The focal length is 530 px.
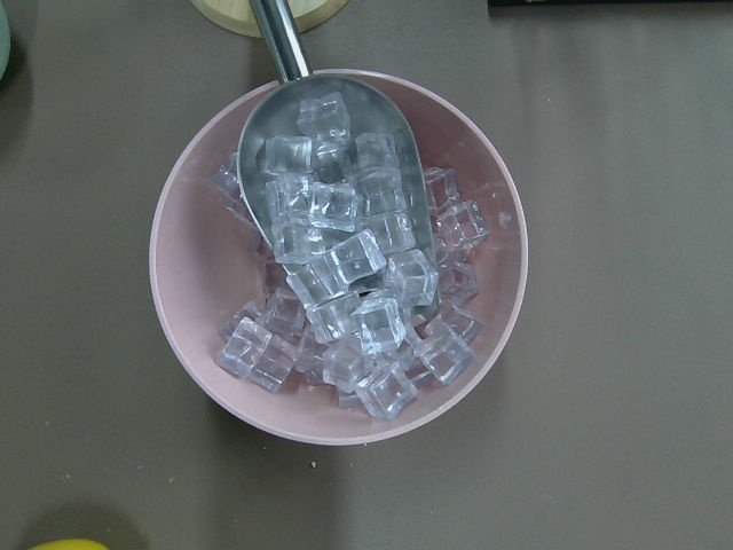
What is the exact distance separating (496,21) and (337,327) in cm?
26.5

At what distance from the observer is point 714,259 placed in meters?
0.364

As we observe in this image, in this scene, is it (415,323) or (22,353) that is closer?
(415,323)

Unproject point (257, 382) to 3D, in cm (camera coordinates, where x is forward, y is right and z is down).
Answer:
(30.7, -6.4, 6.3)

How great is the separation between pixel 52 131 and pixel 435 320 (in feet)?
1.057

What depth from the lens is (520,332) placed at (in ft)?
1.194

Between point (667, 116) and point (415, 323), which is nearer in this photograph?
point (415, 323)

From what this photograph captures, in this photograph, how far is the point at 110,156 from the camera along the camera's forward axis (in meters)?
0.392

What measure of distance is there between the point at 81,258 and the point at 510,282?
30.1 centimetres

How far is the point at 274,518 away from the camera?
356 mm

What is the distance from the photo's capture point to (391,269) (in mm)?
285

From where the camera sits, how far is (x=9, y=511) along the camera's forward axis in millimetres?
364

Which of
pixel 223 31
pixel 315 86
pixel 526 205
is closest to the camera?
pixel 315 86

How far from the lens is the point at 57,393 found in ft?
1.223

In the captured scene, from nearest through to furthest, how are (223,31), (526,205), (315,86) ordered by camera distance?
(315,86), (526,205), (223,31)

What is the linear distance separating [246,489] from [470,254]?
217 mm

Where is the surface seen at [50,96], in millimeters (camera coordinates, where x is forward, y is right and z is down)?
(400, -240, -134)

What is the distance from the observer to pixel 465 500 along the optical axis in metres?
0.352

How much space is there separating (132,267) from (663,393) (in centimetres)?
37.9

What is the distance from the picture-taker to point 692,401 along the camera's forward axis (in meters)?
0.354

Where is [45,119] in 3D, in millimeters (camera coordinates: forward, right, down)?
(398, -243, -116)

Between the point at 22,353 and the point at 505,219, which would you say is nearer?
the point at 505,219

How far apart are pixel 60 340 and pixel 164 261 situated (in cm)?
15.1
